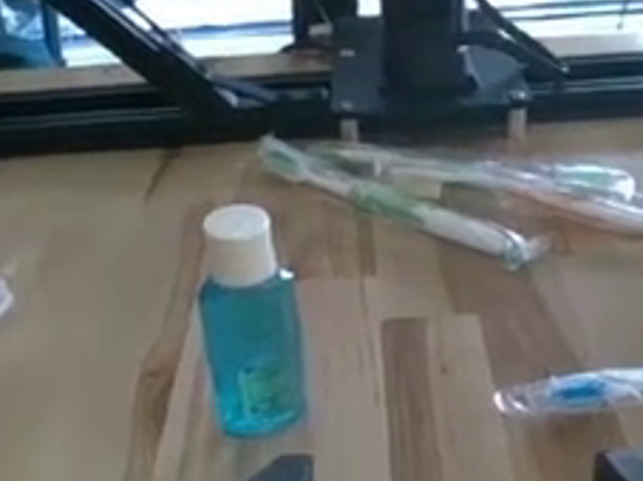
(1) I need the actual distance from the spot at x=97, y=185 to the spot at x=134, y=479, not the on-screen one. Use cm.
Solution: My estimate is 26.4 cm.
(2) Is the spot at x=406, y=168 nearer the camera than the spot at x=460, y=298, or is it the reverse?
Solution: Going with the spot at x=460, y=298.
(3) In this picture, how far from the camera is the spot at x=168, y=43? Use cm.
Solution: The spot at x=168, y=43 sits about 58.6 cm away.
(4) What's the range from the camera to the spot at x=97, y=185? Use cm.
Solution: Looks like 55.7 cm.
(5) How far is the spot at x=134, y=171 from me, looking through this camera? Use cm.
Solution: That's 56.9 cm.
(6) Give me the range from the camera to the spot at x=627, y=287. Use cm.
Solution: Close to 41.3 cm.
